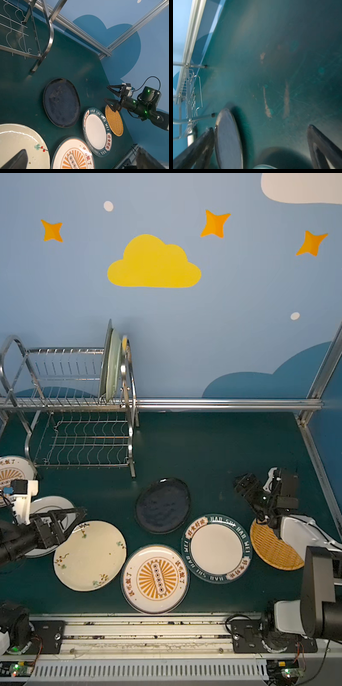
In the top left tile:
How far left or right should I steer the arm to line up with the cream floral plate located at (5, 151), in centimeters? left by 16.6 centimeters
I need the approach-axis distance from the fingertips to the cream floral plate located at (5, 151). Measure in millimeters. approximately 96 millimeters
